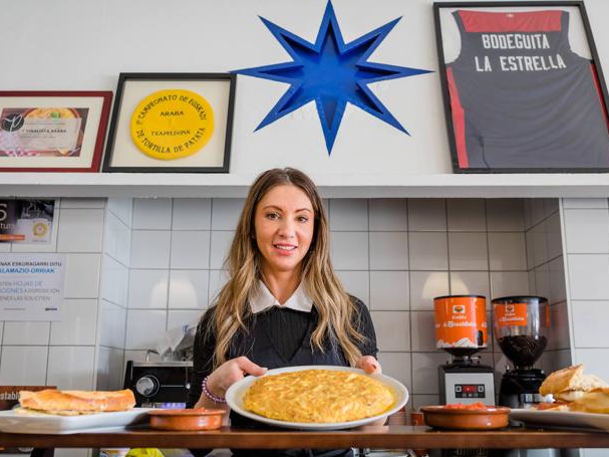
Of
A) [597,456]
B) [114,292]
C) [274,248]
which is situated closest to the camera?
[274,248]

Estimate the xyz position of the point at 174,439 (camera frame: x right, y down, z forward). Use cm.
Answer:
(-16, 26, 77)

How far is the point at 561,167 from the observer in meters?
2.44

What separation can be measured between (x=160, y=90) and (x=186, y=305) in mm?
1037

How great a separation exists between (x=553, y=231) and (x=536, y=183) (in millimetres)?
377

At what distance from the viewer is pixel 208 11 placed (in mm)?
2789

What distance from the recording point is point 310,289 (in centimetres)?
159

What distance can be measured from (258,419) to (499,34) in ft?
7.72

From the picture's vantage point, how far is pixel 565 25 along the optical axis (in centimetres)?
274

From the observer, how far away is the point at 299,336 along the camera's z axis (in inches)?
61.9

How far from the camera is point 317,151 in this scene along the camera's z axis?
2.53 metres

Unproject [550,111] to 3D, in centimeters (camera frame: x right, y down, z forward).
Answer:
(101, -48, 256)

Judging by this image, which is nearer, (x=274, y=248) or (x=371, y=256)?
(x=274, y=248)

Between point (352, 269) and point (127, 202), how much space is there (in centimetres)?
115

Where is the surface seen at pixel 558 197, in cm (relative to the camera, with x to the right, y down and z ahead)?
(106, -13, 260)

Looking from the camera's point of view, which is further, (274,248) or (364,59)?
(364,59)

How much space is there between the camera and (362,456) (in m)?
2.35

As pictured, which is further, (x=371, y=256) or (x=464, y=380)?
(x=371, y=256)

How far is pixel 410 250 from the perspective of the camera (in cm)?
311

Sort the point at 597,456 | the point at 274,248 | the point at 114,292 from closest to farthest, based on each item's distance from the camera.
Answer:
the point at 274,248 → the point at 597,456 → the point at 114,292

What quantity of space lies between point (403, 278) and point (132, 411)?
229cm

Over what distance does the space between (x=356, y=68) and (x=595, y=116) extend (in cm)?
101

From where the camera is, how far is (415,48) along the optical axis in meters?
2.72
